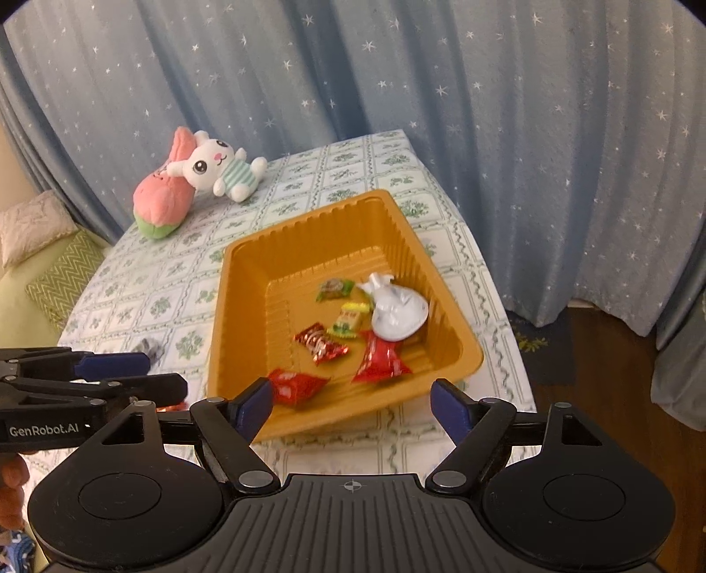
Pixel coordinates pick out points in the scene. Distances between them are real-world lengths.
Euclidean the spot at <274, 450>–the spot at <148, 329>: 31.7 cm
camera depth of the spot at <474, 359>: 20.6 cm
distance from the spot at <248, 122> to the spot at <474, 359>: 87.3 cm
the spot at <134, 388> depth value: 15.0 cm
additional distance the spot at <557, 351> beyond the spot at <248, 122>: 21.7 cm
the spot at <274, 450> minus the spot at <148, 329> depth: -17.5 cm
